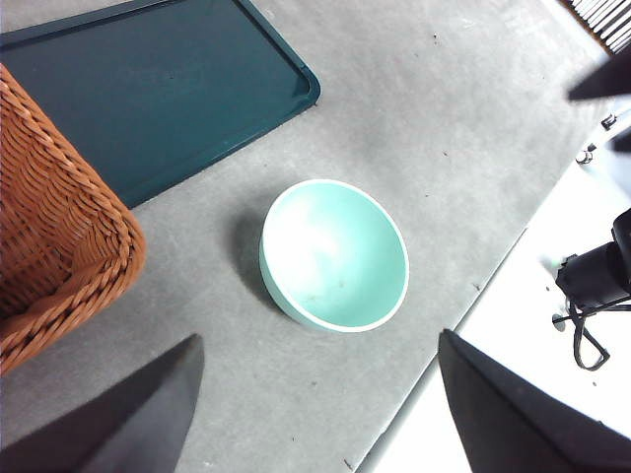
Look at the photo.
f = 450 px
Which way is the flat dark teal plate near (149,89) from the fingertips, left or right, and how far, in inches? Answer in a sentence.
For the fingers to line up with the flat dark teal plate near (149,89), the hand should shift 5.7 inches to the left.
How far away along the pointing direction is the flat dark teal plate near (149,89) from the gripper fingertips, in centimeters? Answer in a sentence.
To be level with the flat dark teal plate near (149,89), the gripper must still advance 28.9 centimeters.
